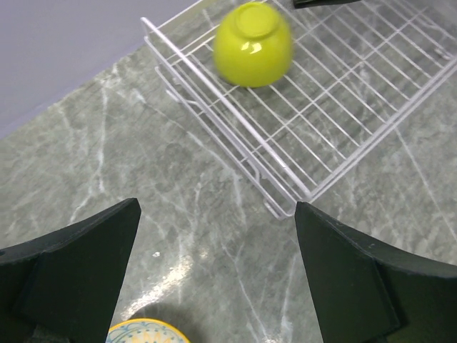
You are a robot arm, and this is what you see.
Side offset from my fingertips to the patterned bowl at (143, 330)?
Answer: Left: 8.8 centimeters
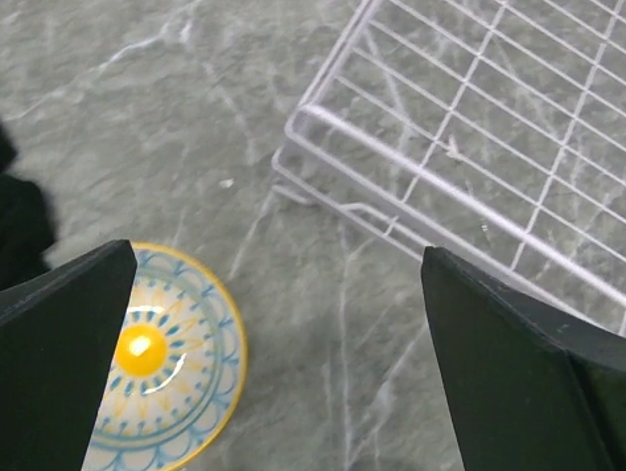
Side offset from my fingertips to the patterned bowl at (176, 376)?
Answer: Left: 6.8 centimeters
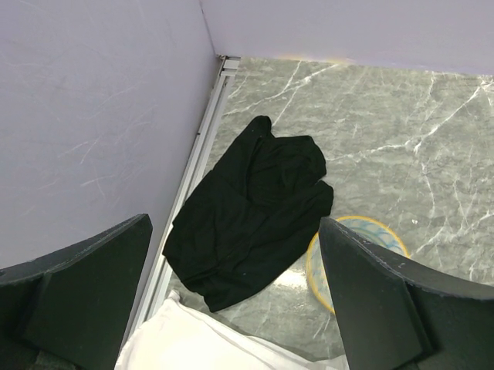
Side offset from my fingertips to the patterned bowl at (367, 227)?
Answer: Right: 17.4 centimeters
